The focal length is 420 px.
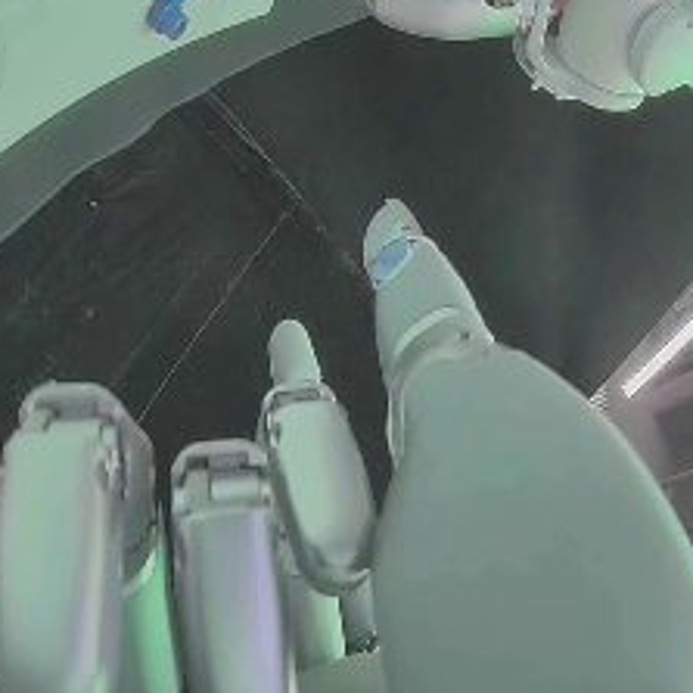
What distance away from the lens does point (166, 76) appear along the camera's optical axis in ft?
1.027

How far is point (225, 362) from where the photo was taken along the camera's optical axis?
0.821m

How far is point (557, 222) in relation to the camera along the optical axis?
1.023 meters

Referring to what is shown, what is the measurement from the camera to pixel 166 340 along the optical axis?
0.792 metres

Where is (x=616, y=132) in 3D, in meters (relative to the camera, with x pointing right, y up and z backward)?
(0.674, 0.466, -0.888)

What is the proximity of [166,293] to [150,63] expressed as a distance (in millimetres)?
552

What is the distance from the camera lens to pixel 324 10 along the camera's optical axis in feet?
1.639

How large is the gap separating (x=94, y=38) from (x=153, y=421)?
679 millimetres

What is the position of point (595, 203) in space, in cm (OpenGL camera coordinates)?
(66.3, 33.0, -99.1)

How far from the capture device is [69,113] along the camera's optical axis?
0.233 metres

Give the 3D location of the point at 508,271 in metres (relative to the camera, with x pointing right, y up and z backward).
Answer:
(0.441, 0.172, -1.096)

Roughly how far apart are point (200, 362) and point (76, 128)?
589 millimetres

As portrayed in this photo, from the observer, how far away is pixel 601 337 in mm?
1210

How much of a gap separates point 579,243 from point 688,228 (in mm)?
402

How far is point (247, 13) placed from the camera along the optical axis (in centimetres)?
34.8

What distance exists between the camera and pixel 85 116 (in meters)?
0.252
